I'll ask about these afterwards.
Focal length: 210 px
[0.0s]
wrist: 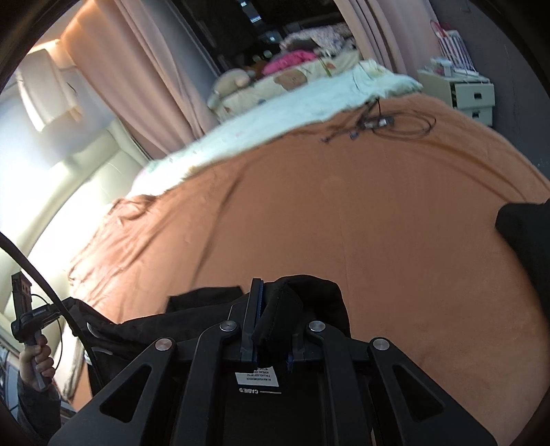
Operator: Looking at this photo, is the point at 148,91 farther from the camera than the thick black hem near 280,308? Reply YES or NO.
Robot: YES
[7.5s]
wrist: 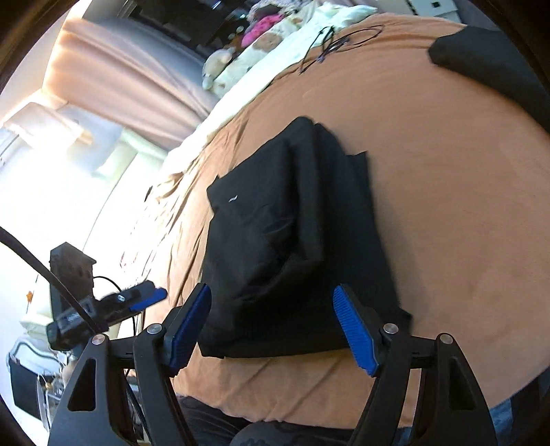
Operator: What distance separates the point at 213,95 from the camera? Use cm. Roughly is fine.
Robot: about 132 cm
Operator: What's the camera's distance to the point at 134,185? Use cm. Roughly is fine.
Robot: about 146 cm
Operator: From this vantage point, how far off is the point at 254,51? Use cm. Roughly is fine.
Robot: about 110 cm
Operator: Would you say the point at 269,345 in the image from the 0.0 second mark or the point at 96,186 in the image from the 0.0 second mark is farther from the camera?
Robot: the point at 96,186 in the image from the 0.0 second mark
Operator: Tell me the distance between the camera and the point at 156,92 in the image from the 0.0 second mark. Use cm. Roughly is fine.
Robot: about 102 cm
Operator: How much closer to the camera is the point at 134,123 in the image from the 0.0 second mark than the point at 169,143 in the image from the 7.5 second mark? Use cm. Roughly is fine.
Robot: 27 cm
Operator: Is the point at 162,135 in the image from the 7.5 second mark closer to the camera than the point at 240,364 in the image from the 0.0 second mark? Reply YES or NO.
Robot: NO
